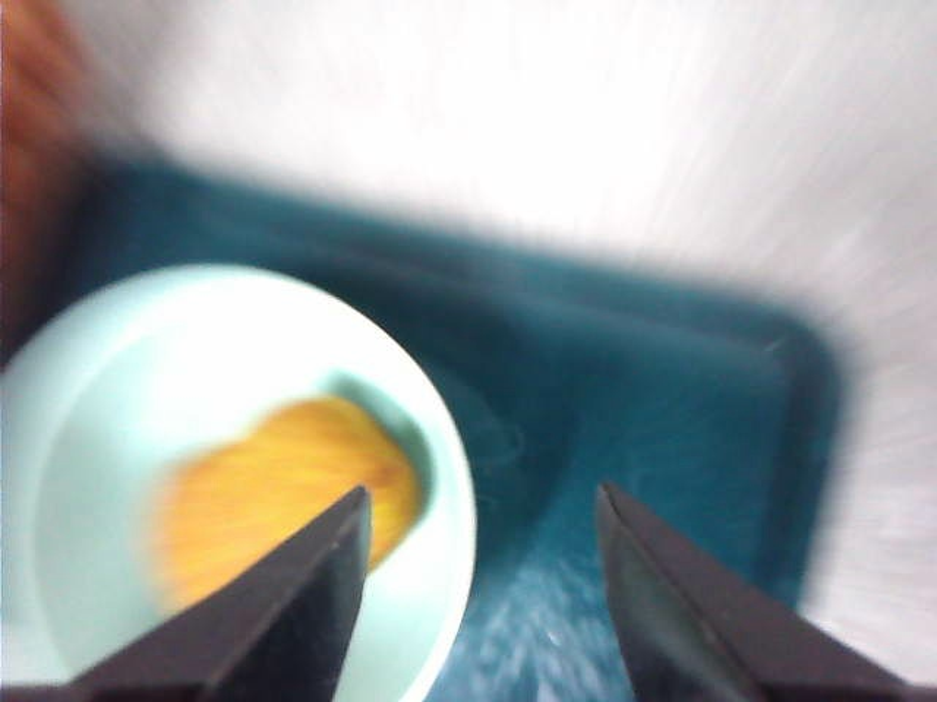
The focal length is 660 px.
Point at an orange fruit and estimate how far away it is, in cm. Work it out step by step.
Pixel: (278, 490)
Edges: (153, 522), (414, 469)
Apparent span = √((414 − 153)² + (522 − 469)²) = 266 px
True span ≈ 6.9 cm
Depth = focal length × true span / apparent span = 660 × 6.9 / 266 = 17.1 cm
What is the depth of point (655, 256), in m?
0.207
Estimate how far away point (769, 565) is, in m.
0.187
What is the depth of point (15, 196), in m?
0.226
